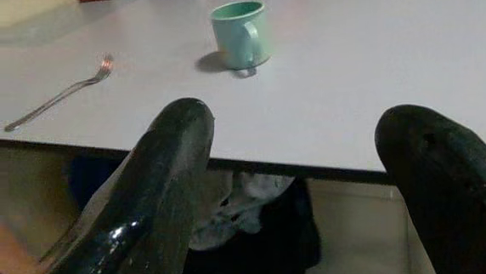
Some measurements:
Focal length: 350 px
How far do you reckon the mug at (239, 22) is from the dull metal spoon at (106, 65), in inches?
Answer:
9.5 inches
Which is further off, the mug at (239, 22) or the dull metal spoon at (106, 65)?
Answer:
the dull metal spoon
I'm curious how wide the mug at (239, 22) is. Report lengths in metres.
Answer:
0.068 metres
